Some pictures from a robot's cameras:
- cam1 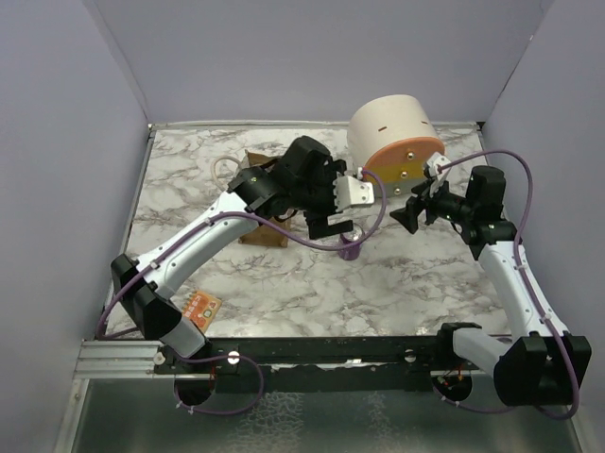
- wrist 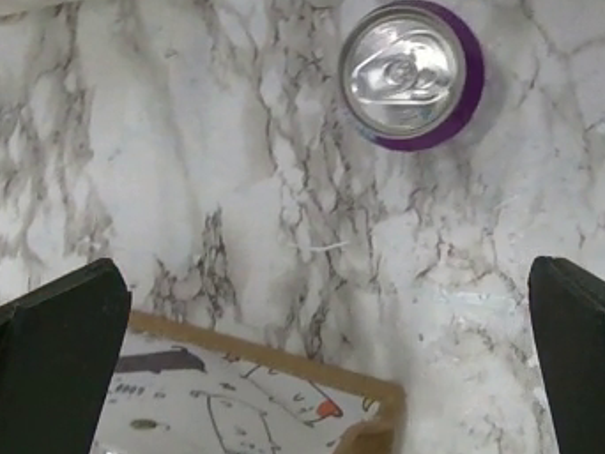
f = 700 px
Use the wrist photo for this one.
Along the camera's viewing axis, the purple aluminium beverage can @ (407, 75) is 28cm out.
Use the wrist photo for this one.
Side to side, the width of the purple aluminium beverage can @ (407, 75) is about 6cm.
